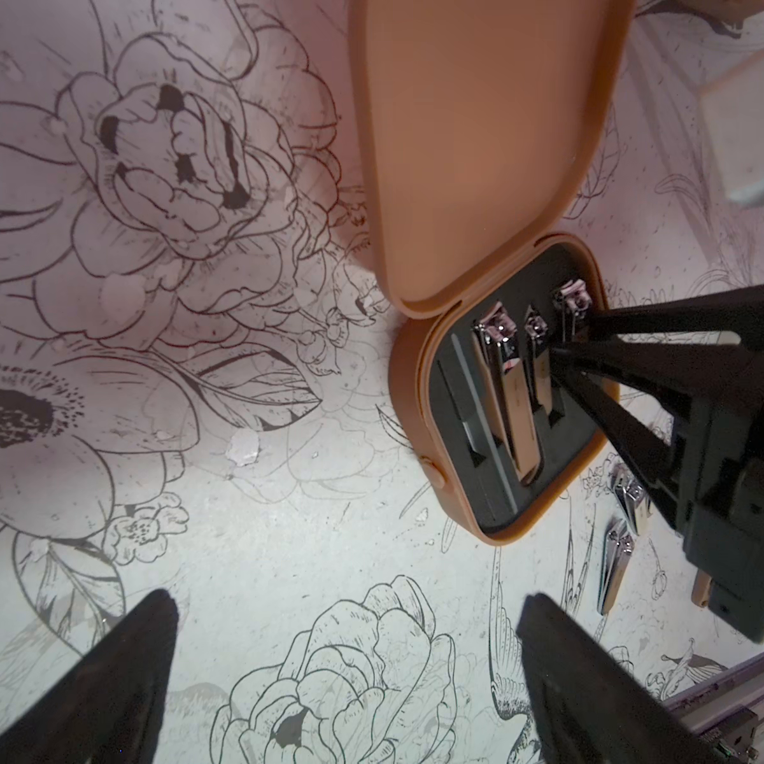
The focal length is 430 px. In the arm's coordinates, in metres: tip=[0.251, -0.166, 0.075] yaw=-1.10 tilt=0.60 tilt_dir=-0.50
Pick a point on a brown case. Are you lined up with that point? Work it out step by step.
Brown case: pixel (446, 200)
Spot straight below the gripper: (260, 503)
Gap right in the picture ≈ 0.062 m
Gap up in the picture ≈ 0.099 m
Picture right, in the arm's axes = (cos(yaw), sin(yaw)) = (cos(-1.10), sin(-1.10)) = (0.454, -0.891)
Picture up, in the arm's axes = (-sin(yaw), cos(yaw)) = (0.891, 0.454)
Move = gap right · picture right + gap up · picture up = 0.062 · (0.454, -0.891) + 0.099 · (0.891, 0.454) = (0.116, -0.010) m
Target = tip + move = (0.251, -0.166) + (0.116, -0.010) = (0.367, -0.176) m
Length of the move = √(0.116² + (-0.010)²) = 0.116 m
Lined up (within 0.02 m)? 0.116 ≥ 0.02, so no
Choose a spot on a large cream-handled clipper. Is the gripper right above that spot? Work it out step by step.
Large cream-handled clipper: pixel (510, 412)
Spot straight below the gripper: (260, 503)
Gap right in the picture ≈ 0.103 m
Gap up in the picture ≈ 0.024 m
Picture right, in the arm's axes = (cos(yaw), sin(yaw)) = (cos(-1.10), sin(-1.10)) = (0.454, -0.891)
Picture up, in the arm's axes = (-sin(yaw), cos(yaw)) = (0.891, 0.454)
Move = gap right · picture right + gap up · picture up = 0.103 · (0.454, -0.891) + 0.024 · (0.891, 0.454) = (0.068, -0.081) m
Target = tip + move = (0.251, -0.166) + (0.068, -0.081) = (0.319, -0.247) m
Length of the move = √(0.068² + (-0.081)²) = 0.106 m
Lined up (within 0.02 m)? 0.106 ≥ 0.02, so no
